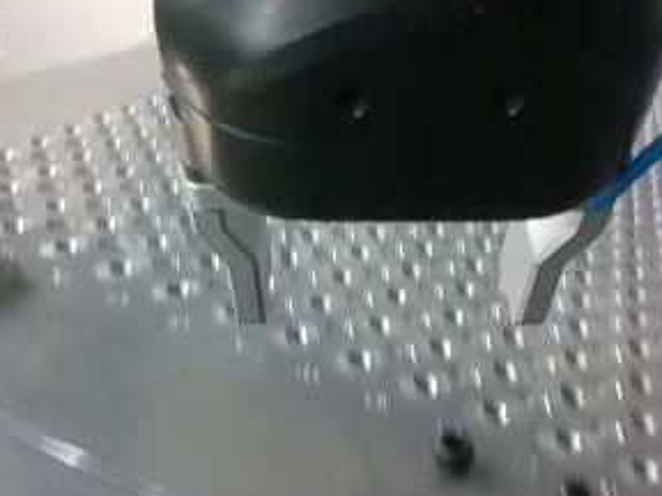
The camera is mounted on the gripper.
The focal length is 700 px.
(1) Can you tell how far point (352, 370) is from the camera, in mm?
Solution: 194
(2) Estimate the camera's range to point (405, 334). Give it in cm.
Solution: 21.5
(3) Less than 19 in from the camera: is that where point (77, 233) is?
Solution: yes
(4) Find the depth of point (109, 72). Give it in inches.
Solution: 15.2
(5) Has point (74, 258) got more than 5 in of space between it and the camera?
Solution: yes
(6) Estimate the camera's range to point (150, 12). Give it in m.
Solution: 1.404
